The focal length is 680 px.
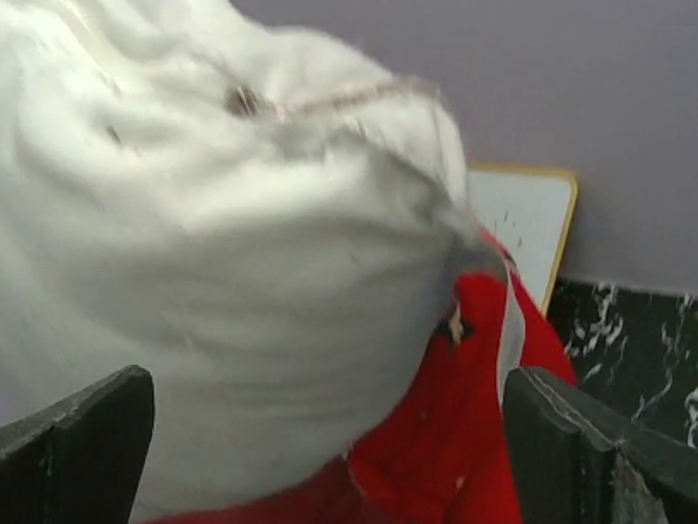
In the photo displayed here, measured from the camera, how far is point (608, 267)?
75.6 centimetres

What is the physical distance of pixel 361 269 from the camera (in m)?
0.187

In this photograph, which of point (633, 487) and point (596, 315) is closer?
point (633, 487)

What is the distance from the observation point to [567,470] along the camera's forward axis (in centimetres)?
10.5

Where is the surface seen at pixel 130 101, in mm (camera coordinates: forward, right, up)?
(189, -60, 44)

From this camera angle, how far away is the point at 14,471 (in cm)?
8.7

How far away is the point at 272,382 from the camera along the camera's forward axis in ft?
0.701

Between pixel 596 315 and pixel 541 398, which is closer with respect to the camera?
pixel 541 398

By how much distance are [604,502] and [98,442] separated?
3.24 inches

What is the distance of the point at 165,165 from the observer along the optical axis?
0.182 metres

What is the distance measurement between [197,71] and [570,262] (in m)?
0.667

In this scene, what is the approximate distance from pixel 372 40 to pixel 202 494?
600 mm

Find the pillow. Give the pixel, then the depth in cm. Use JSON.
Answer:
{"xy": [142, 228], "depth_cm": 18.4}

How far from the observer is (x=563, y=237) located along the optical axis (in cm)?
69.9

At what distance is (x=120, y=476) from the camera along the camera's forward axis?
125 mm

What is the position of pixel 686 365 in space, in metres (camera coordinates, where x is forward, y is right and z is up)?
(0.645, 0.332, -0.101)

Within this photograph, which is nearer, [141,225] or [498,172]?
[141,225]
